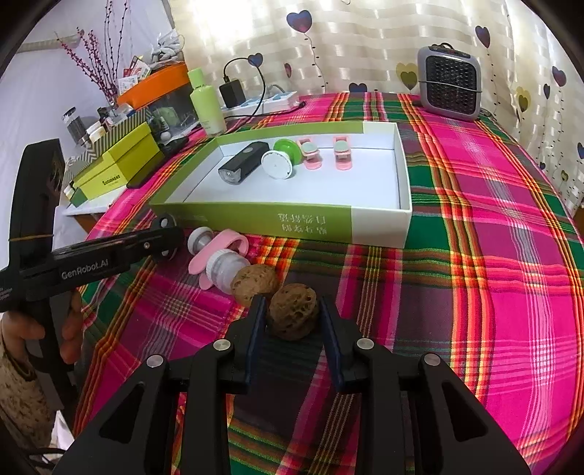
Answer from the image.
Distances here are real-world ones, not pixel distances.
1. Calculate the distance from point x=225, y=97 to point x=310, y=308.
Close to 531 mm.
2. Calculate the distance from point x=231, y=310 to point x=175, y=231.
Close to 83 mm.
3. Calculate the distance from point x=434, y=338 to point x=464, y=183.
Close to 160 mm.
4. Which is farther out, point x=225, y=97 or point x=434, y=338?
The farther one is point x=225, y=97.
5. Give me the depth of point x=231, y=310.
Approximately 144 mm.
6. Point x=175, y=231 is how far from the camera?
Maybe 168 mm.
